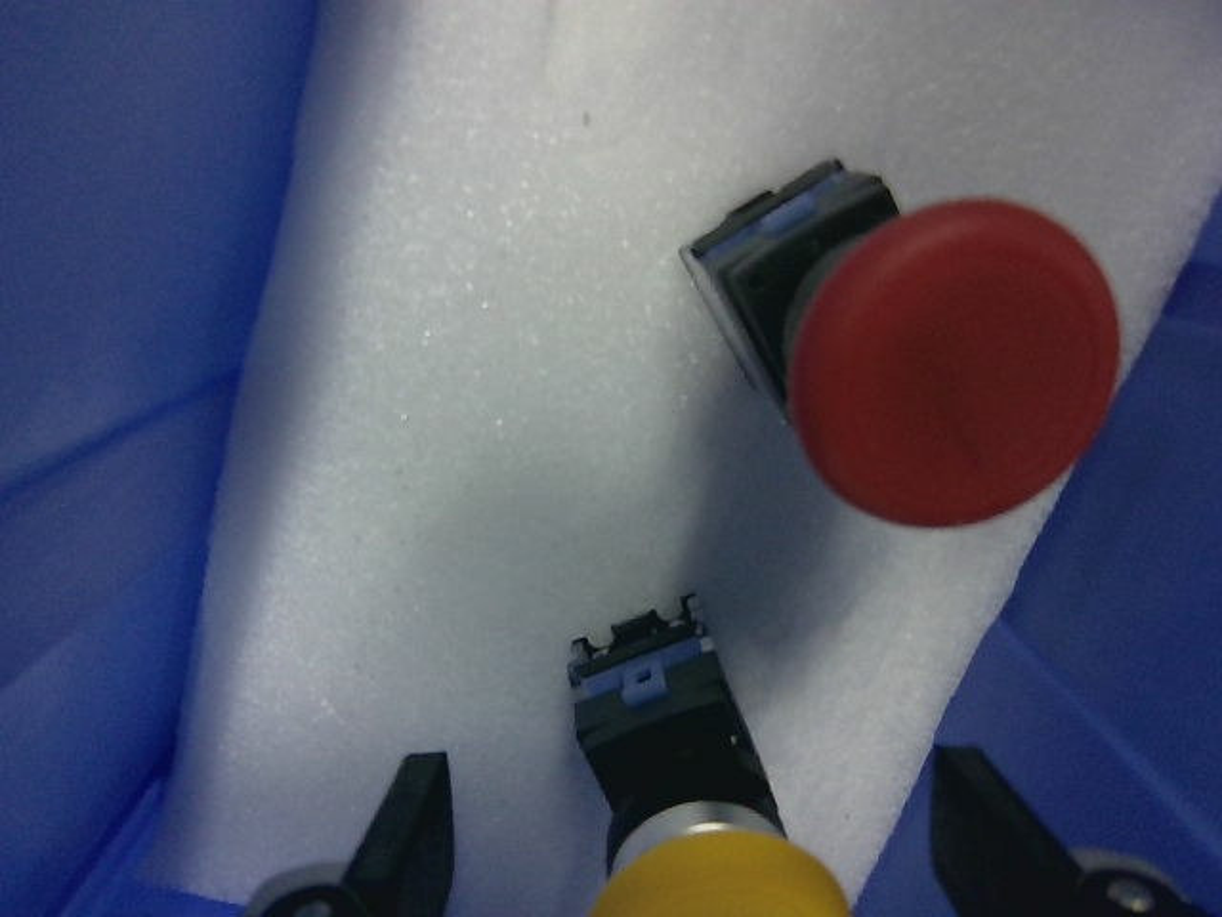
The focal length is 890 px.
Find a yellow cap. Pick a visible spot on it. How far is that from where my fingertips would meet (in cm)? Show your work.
Where the fingertips would meet: at (684, 779), depth: about 16.0 cm
Yellow cap: at (722, 874), depth: about 11.9 cm
Forward = object depth - fingertip depth = 11.9 - 16.0 = -4.1 cm
Right of the fingertips: about 0.2 cm
Down from the fingertips: about -0.2 cm
Total distance = sqrt(forward^2 + right^2 + down^2) = sqrt((-4.1)^2 + 0.2^2 + (-0.2)^2) = 4.1 cm
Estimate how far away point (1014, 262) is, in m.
0.095
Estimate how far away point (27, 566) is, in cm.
12.1
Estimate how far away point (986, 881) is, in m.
0.120
